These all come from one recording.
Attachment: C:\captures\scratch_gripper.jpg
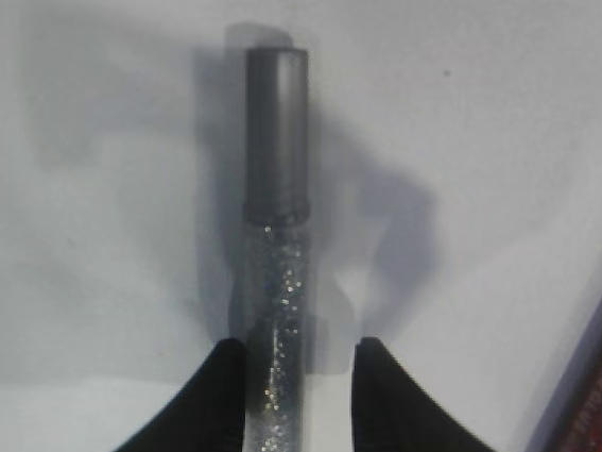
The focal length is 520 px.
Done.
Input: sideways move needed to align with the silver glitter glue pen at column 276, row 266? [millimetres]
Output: Around 5 mm to the left.
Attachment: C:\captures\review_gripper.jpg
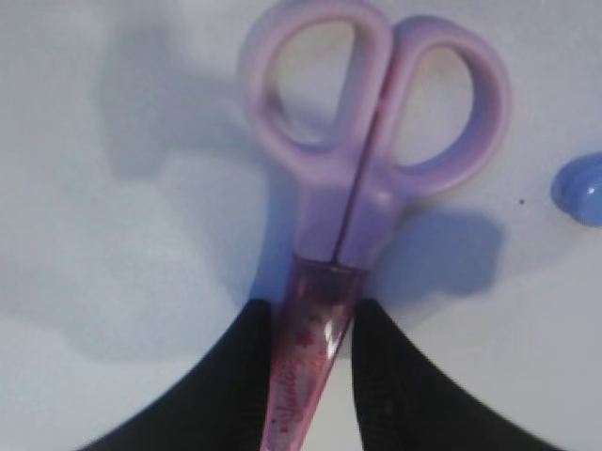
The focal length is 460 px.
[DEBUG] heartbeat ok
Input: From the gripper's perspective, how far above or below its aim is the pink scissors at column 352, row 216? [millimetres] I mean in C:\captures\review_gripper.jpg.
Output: You need 37 mm up.
